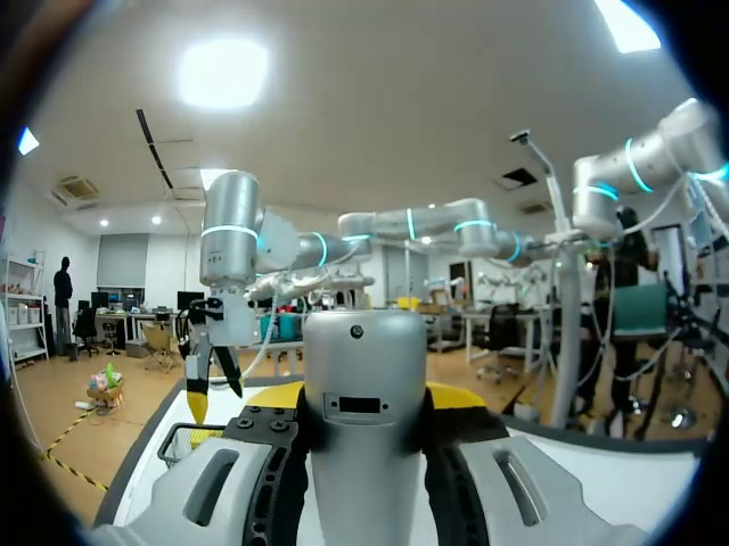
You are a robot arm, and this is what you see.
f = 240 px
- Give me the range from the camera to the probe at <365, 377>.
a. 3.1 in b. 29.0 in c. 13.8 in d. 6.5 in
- a.
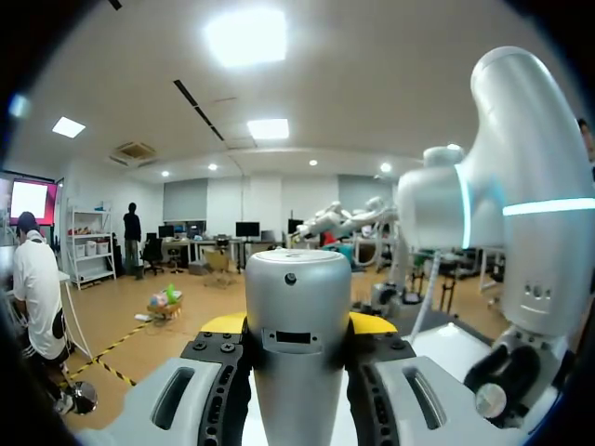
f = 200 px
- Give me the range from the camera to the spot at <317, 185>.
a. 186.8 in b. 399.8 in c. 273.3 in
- a.
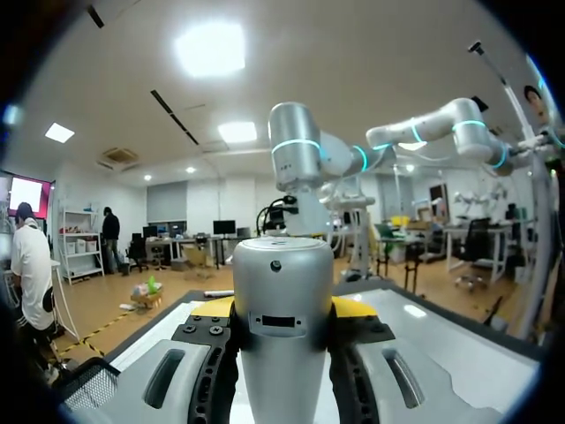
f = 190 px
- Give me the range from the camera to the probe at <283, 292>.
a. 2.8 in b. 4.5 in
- a.
